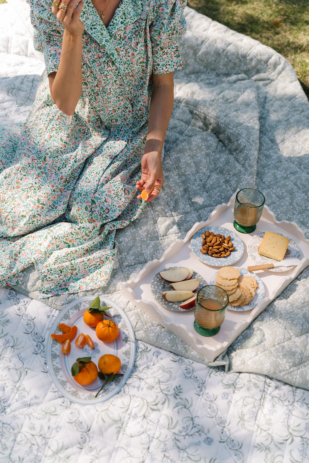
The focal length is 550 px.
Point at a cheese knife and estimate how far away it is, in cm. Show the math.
Position in the image: (276, 264)
Edge pixels: (247, 269), (300, 260)
Size in the image = √((300 − 247)² + (269 − 260)²) = 54 px
Physical size ≈ 15.0 cm
Depth = focal length × physical size ÷ size in the image = 550 × 15.0 ÷ 54 = 152.8 cm
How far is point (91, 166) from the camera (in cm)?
166.8
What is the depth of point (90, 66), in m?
1.576
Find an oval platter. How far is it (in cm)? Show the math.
Position in the image: (100, 348)
Edge pixels: (77, 403), (104, 297)
Size in the image = √((104 − 77)² + (403 − 297)²) = 109 px
Physical size ≈ 29.0 cm
Depth = focal length × physical size ÷ size in the image = 550 × 29.0 ÷ 109 = 146.3 cm
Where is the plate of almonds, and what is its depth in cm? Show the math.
Position in the image: (217, 246)
Edge pixels: (191, 241), (243, 251)
Size in the image = √((243 − 191)² + (251 − 241)²) = 53 px
Physical size ≈ 15.5 cm
Depth = focal length × physical size ÷ size in the image = 550 × 15.5 ÷ 53 = 160.8 cm
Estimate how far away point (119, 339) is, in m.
1.476
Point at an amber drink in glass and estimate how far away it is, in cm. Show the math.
Position in the image: (210, 309)
Edge pixels: (205, 336), (215, 285)
Size in the image = √((215 − 205)² + (336 − 285)²) = 52 px
Physical size ≈ 13.1 cm
Depth = focal length × physical size ÷ size in the image = 550 × 13.1 ÷ 52 = 138.6 cm
